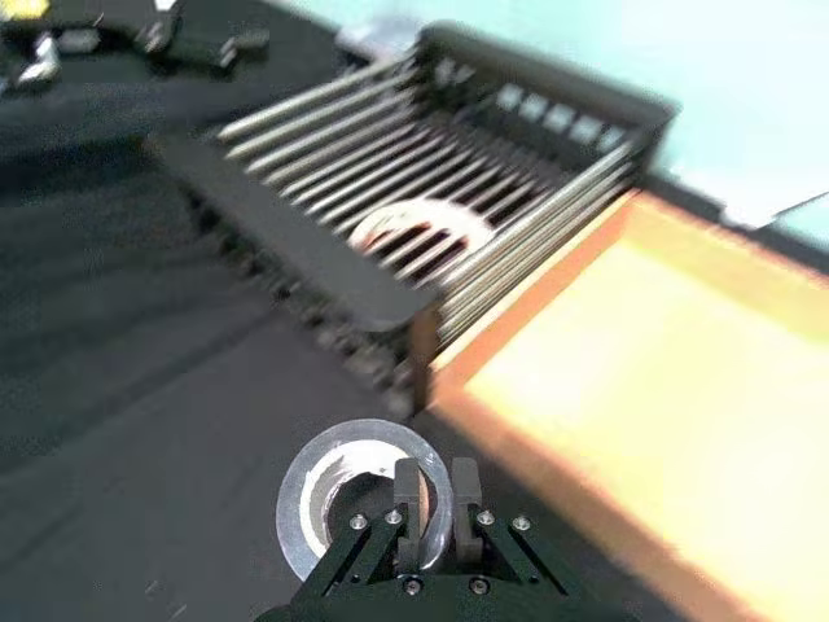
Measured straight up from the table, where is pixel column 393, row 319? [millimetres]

87 millimeters

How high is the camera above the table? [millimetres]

241 millimeters

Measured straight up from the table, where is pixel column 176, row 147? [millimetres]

87 millimeters

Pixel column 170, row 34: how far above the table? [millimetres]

123 millimeters

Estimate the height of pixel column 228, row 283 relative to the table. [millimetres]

0 millimeters

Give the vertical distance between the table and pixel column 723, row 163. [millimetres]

26 millimeters

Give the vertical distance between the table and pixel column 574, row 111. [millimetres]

72 millimeters

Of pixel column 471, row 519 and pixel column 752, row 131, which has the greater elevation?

pixel column 471, row 519

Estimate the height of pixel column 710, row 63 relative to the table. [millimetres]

90 millimeters

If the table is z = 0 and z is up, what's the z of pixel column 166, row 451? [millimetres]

0 millimeters

